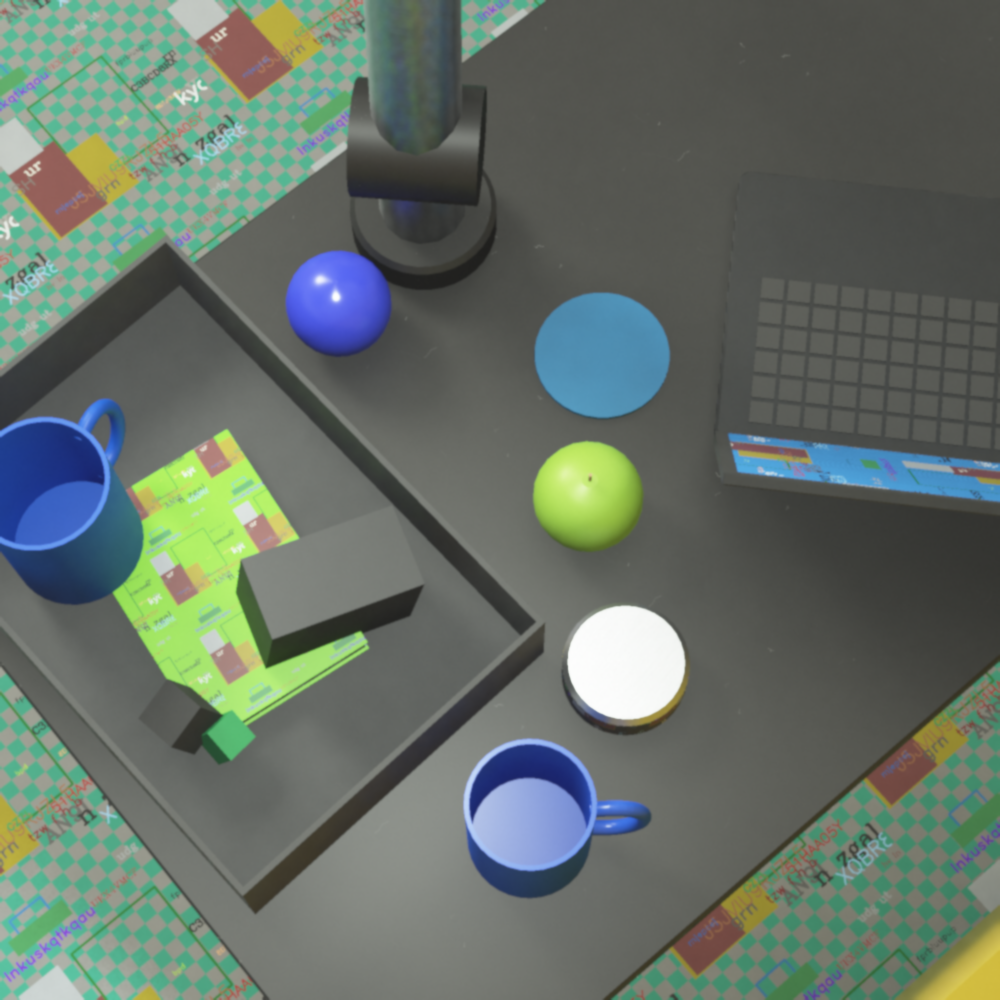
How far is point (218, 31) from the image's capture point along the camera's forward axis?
7.982 ft

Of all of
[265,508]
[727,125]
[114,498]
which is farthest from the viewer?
[727,125]

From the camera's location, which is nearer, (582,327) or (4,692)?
(582,327)

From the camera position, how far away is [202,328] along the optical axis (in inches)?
64.43

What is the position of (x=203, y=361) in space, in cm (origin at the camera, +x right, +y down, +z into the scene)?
(-21.0, -9.8, 162.8)

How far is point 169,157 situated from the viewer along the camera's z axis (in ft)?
7.82

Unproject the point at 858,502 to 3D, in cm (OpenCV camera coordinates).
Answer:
(24.9, 0.2, 159.5)

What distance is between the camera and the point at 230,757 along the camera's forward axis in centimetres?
150.0

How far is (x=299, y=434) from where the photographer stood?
63.38 inches

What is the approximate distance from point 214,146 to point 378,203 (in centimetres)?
80.1

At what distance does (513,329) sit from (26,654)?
41.6cm

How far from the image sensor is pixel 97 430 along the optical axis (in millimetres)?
1611

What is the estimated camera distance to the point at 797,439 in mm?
1597

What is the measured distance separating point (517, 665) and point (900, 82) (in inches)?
21.12

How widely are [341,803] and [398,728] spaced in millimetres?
102

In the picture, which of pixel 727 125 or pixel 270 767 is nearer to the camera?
pixel 270 767

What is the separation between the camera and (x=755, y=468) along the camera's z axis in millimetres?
1440
